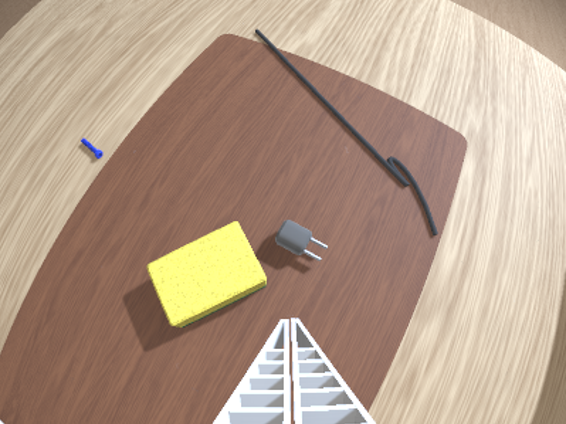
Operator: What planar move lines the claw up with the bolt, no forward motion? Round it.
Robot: 9 in to the left and 4 in up
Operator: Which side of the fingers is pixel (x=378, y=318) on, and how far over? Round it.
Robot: 3 in to the right
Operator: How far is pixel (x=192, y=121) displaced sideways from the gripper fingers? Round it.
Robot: 4 in to the left
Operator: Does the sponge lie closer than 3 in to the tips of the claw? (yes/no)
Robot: no
